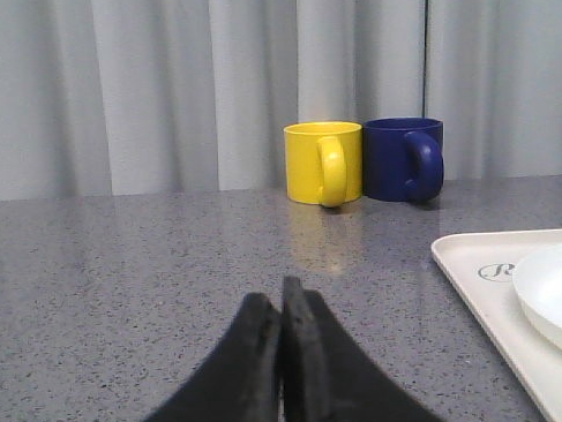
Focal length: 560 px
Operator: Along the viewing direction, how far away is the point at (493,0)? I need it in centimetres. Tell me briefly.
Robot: Approximately 65.3 centimeters.
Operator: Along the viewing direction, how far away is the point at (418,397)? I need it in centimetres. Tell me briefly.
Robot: Approximately 28.8 centimeters.
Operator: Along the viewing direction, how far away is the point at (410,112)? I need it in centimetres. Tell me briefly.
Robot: Approximately 67.9 centimeters.
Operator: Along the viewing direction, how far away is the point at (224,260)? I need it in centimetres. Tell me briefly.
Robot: Approximately 48.4 centimeters.
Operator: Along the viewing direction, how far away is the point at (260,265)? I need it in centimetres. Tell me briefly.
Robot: Approximately 46.5 centimeters.
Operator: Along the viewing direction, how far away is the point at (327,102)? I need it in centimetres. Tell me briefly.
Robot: Approximately 68.3 centimeters.
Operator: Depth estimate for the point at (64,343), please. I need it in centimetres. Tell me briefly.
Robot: 36.0 centimeters or so.
